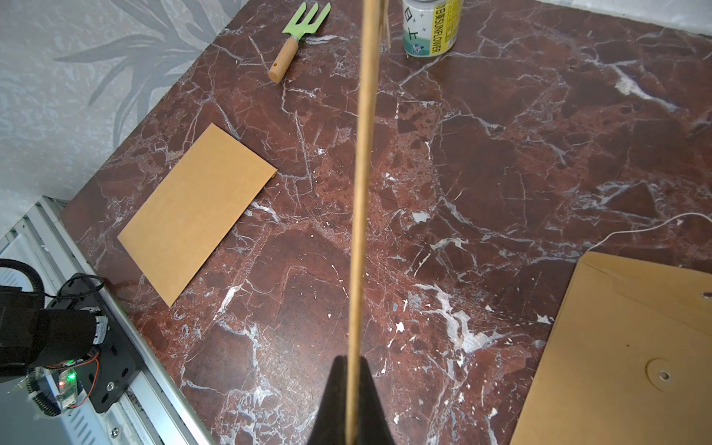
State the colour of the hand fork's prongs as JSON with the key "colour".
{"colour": "green"}
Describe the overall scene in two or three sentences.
A dark reddish-brown marbled surface with white veins holds a few scattered items, including two flat paper-like pieces, a small hand fork and a can. A long thin wooden stick runs down the middle of the view towards dark gripper fingers at the bottom. At the lower left are a metal rail and some black equipment with wires and a small green light.
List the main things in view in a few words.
Envelopes, hand fork, can, stick, string, gripper, robot equipment
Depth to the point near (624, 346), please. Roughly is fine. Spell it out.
Twenty-three centimetres
